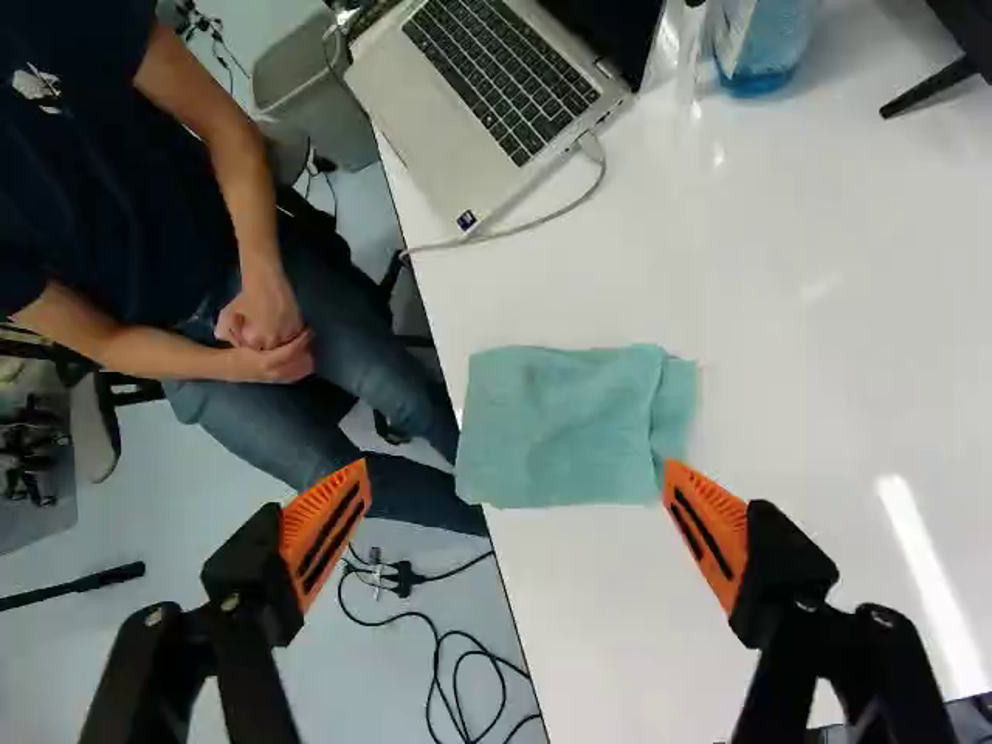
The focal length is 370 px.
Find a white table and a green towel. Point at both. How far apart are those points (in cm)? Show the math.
White table: pixel (837, 310), depth ≈ 28.6 cm
Green towel: pixel (566, 431), depth ≈ 29.6 cm
Offset across the image ≈ 23.3 cm
Depth offset = 29.6 - 28.6 = 1.0 cm
Distance = √(offset across the image² + depth offset²) = √(23.3² + 1.0²) = 23.3 cm
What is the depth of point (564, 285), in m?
0.358
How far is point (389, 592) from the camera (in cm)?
124.0
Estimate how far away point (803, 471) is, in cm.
28.0
